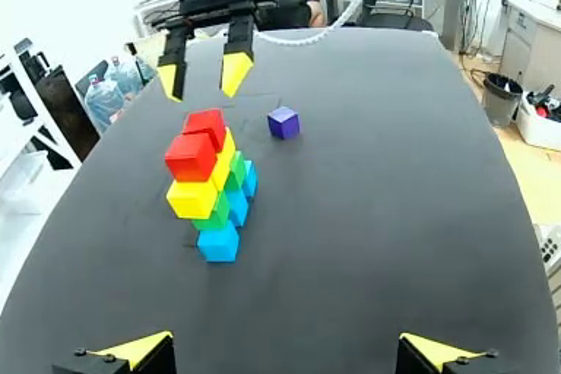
Q1. To check whether a tray fits between them, you run a ruler from the red cube at (x=190, y=154) toward the purple cube at (x=285, y=120). Which way in the picture does it point, right or left?
A1. right

Q2. Suppose the yellow cube at (x=193, y=200) is dragged straight away from the purple cube at (x=285, y=120). Which way does it move in the camera's view, left or right?
A2. left

Q3. If you index the photo as a matrix with rows counted from the top, does the yellow cube at (x=193, y=200) sit in an earlier row than the purple cube at (x=285, y=120)?
A3. no

